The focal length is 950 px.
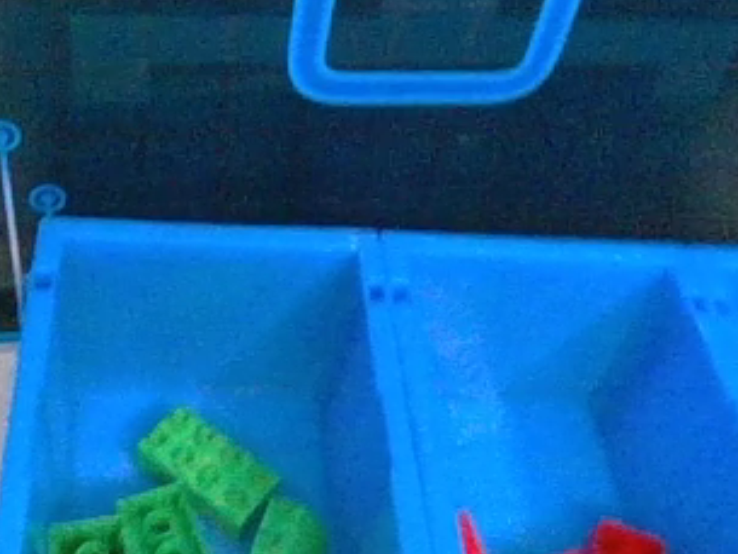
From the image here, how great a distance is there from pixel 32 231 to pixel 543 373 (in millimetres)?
274

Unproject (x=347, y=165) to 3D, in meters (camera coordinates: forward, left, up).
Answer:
(0.481, 0.012, 0.057)

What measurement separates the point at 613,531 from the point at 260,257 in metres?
0.21

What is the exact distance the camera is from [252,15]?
40.4 cm

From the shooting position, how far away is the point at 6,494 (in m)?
0.32

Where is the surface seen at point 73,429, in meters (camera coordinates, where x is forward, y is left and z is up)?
(0.448, 0.144, -0.074)

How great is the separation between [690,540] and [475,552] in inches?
3.87

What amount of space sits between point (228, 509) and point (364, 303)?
11.3cm

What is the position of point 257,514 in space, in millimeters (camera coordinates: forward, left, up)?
(439, 53, -111)

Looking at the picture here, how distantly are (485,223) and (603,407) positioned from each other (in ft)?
0.39

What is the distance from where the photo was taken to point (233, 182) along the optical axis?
470 millimetres

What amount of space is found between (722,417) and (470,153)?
0.18 m

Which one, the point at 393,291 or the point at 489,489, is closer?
the point at 393,291

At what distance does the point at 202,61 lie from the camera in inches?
16.34

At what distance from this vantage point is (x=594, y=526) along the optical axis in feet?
1.58

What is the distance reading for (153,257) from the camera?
16.25 inches

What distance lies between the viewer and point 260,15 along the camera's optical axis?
0.41m

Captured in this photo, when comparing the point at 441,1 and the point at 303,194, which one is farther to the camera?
the point at 303,194

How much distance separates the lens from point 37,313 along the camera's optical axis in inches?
14.59

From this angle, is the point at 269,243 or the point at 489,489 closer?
the point at 269,243

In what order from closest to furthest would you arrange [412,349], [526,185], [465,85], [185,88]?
[412,349] → [185,88] → [465,85] → [526,185]

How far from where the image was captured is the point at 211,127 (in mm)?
442

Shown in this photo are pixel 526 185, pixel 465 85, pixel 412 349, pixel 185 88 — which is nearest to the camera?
pixel 412 349
